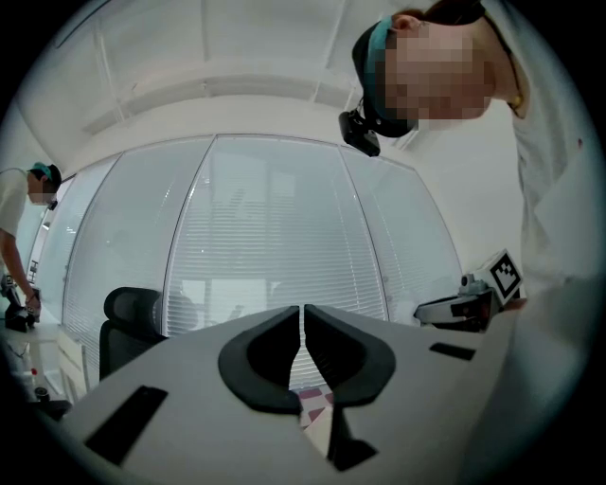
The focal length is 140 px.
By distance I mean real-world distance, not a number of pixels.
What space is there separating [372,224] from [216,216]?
94.6 cm

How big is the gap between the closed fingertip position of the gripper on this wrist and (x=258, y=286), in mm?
559

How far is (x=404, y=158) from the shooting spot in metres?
1.46

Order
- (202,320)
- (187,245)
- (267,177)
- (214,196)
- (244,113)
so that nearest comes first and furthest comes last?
1. (202,320)
2. (187,245)
3. (214,196)
4. (267,177)
5. (244,113)

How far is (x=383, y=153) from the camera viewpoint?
1.33m

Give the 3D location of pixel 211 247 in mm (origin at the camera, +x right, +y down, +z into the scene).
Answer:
(-438, 38, 622)

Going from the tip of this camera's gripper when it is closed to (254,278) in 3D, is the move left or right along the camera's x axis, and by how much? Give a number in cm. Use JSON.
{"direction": "left", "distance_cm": 22.6}

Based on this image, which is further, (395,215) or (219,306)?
(395,215)

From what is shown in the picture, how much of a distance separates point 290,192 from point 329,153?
2.001ft

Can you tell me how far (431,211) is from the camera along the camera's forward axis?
3.822ft

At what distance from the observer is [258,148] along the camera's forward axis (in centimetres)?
96.3

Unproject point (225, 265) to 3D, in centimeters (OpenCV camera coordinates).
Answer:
(-35.3, 12.0, 60.8)

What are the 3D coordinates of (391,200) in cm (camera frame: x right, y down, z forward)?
(73.7, -32.7, 104.9)

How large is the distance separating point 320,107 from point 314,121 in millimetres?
590

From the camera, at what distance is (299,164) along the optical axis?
3.190ft

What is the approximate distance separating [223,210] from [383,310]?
1026mm

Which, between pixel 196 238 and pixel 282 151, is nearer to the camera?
pixel 196 238

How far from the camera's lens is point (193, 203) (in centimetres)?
68.3

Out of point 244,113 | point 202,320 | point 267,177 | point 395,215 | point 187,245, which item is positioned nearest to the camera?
point 202,320

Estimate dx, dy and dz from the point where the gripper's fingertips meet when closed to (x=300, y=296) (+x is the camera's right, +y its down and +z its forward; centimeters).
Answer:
(-1.6, 20.9, 51.6)

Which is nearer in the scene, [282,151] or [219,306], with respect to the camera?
[219,306]

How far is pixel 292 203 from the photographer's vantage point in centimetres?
81.9

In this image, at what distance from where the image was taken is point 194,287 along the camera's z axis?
535 millimetres

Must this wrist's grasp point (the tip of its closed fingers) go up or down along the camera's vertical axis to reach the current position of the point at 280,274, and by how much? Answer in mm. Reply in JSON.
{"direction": "down", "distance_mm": 107}

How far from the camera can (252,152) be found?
93.3cm

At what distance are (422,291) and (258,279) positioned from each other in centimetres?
104.2

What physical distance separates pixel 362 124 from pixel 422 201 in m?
1.49
